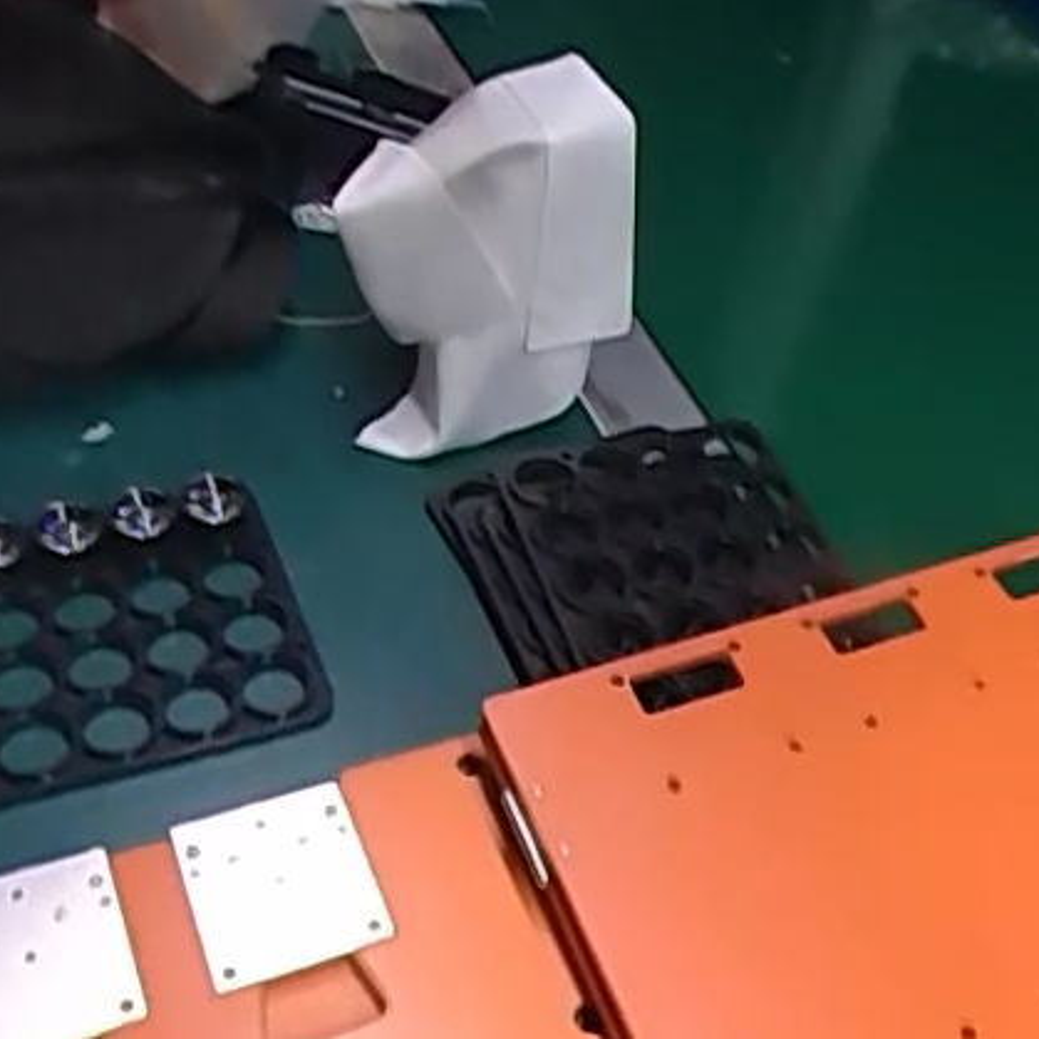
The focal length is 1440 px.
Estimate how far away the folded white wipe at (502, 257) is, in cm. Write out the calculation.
Opposite edges: (487, 79), (487, 443)
Actual span ≈ 12.9 cm
Apparent span = 443 - 79 = 364 px
Depth = focal length · actual span / apparent span = 1440 · 12.9 / 364 = 51.0 cm
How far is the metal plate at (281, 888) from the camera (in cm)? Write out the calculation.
Opposite edges: (190, 914), (369, 859)
Actual span ≈ 4.6 cm
Apparent span = √((369 - 190)² + (914 - 859)²) = 187 px
Depth = focal length · actual span / apparent span = 1440 · 4.6 / 187 = 35.4 cm
